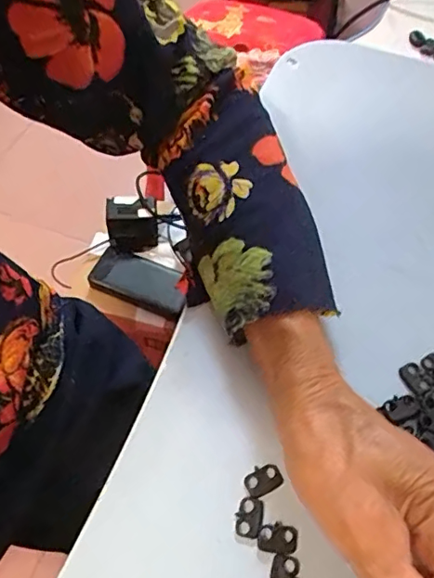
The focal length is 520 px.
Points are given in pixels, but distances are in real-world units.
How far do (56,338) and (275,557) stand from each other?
0.816ft

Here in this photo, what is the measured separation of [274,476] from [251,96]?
0.715 ft

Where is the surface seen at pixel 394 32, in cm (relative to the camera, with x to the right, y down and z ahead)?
(19.7, -28.5, 58.9)

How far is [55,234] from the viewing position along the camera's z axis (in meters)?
0.841

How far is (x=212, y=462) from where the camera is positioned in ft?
0.879

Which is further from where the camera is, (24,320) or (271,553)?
(24,320)

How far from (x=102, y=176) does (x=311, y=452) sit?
71.9cm

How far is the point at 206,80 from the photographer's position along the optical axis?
1.001ft

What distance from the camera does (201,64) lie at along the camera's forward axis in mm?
306

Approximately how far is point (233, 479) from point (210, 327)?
0.085 meters

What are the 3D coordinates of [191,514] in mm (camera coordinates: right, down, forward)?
(-12, 111, 254)

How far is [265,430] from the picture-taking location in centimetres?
27.7

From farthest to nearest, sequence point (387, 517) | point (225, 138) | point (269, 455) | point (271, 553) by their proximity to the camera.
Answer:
point (225, 138) → point (269, 455) → point (271, 553) → point (387, 517)

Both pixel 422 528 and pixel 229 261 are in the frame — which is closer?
pixel 422 528

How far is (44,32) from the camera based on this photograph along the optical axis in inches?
9.47

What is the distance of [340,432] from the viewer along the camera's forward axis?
0.701 feet

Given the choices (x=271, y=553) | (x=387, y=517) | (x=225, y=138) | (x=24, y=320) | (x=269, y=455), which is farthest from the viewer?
(x=24, y=320)

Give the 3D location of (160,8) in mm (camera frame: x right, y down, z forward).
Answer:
(-32, -159, 300)

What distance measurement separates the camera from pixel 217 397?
286 millimetres

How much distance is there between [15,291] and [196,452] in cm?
20.5

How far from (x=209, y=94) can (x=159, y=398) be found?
17.6 cm

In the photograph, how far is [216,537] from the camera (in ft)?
0.813
